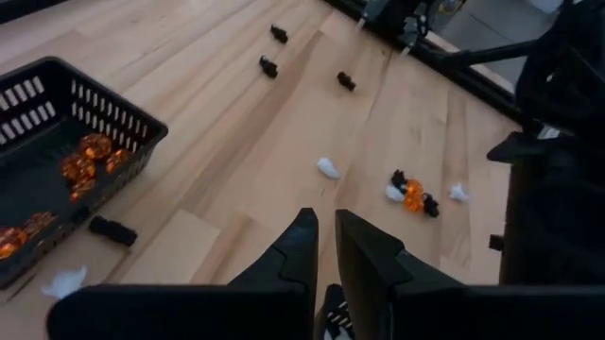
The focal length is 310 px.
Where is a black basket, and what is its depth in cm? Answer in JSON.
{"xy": [60, 107], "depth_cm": 26.1}
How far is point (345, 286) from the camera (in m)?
0.093
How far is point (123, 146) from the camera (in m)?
0.271
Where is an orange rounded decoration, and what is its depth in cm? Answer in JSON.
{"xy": [95, 143], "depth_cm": 26.1}
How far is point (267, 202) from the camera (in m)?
0.307
